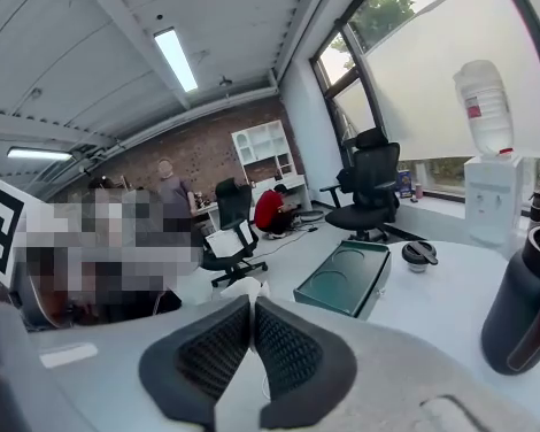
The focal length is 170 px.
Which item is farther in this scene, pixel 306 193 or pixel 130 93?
pixel 306 193

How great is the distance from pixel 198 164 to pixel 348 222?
2.974 meters

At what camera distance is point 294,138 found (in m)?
3.423

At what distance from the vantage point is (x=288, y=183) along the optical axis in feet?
9.842

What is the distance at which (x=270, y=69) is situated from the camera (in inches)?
103.53

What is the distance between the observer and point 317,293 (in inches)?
13.66

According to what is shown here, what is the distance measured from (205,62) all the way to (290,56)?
1.283 metres

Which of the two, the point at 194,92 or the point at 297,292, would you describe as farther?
the point at 194,92

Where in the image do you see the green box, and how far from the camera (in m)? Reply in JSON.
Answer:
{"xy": [347, 278], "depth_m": 0.367}

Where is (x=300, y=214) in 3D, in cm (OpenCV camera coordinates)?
(51.3, -2.9, 292.3)

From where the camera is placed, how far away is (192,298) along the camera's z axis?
1680 millimetres

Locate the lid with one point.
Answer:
(416, 254)

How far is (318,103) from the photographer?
93.12 inches

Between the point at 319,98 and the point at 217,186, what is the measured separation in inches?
82.19

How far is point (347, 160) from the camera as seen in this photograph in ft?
8.447

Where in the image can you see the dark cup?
(533,297)

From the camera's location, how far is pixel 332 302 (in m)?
0.312

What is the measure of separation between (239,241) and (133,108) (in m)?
2.904

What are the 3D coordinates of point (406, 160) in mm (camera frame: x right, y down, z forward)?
(1483, -589, 1605)

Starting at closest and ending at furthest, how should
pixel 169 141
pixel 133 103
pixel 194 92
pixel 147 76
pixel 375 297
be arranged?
pixel 375 297 → pixel 147 76 → pixel 133 103 → pixel 194 92 → pixel 169 141
